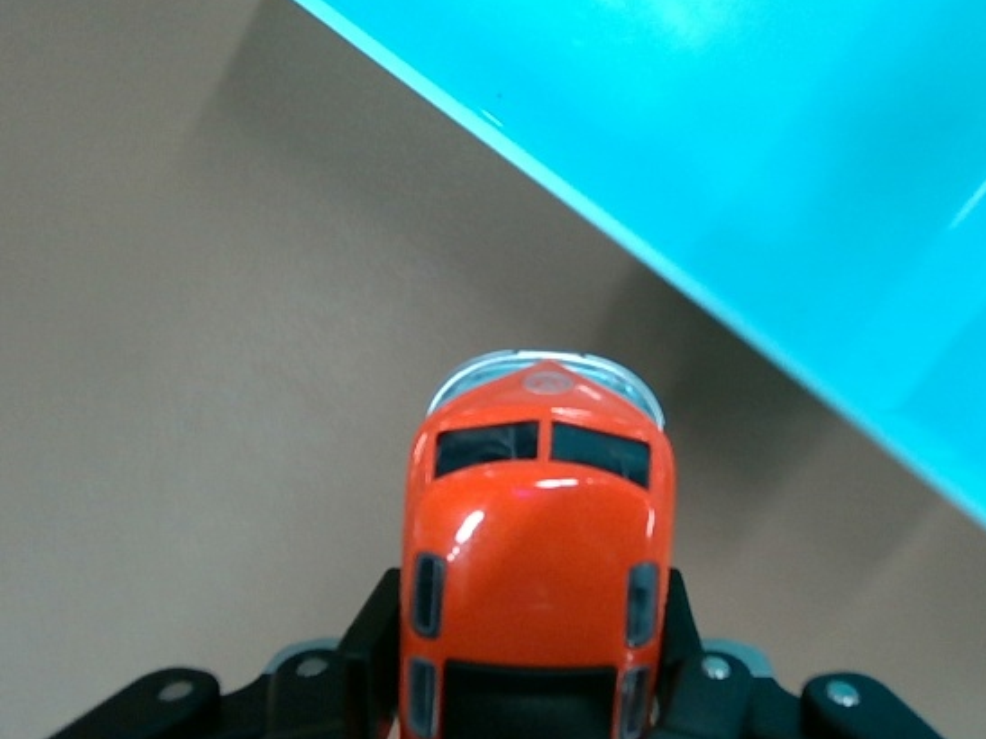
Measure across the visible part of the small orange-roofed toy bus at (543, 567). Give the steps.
True size ~ 4.3 cm
Edges: (403, 565), (668, 570)
Size in the image = sqrt((668 - 403)**2 + (570 - 565)**2) = 265 px
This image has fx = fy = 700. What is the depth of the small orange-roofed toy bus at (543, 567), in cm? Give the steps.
Depth = focal length * true size / size in the image = 700 * 4.3 / 265 = 11.4 cm
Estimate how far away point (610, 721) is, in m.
0.111
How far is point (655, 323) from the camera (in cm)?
27.9
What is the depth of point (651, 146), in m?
0.268
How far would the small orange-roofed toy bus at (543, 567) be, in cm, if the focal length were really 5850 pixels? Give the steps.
Depth = focal length * true size / size in the image = 5850 * 4.3 / 265 = 94.9 cm
